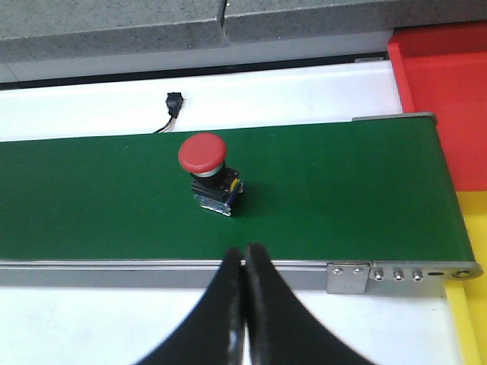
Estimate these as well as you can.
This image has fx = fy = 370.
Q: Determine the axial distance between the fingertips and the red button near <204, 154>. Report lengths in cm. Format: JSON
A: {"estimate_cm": 17.4}
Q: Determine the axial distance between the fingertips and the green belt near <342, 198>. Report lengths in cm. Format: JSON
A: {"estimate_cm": 20.4}
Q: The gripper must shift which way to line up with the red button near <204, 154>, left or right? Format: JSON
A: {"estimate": "left"}
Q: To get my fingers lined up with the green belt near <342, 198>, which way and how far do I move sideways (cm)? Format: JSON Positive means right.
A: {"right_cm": 8.5}
